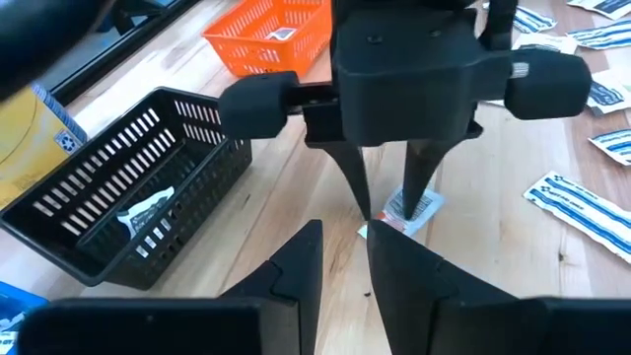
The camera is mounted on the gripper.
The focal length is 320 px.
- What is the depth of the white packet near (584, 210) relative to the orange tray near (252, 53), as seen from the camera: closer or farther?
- Closer.
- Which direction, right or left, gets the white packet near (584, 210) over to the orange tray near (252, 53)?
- Left.
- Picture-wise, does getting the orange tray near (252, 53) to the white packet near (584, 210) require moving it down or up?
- Down.
